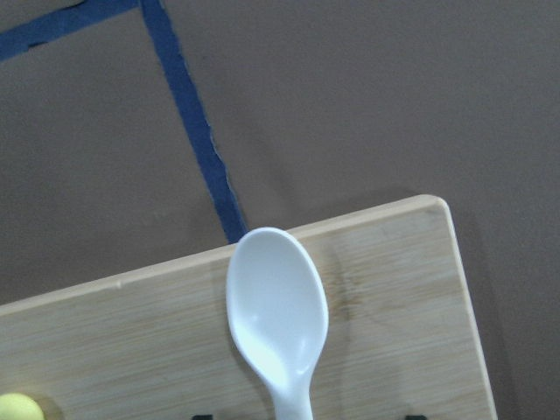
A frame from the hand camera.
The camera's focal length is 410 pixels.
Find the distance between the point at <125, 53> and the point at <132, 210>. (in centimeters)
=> 5.9
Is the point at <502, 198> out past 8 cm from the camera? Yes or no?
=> Yes.
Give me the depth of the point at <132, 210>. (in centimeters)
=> 15.8
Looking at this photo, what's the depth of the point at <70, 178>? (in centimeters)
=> 15.8
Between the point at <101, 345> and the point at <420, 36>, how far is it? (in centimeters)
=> 16.3
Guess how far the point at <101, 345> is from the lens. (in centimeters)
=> 14.9
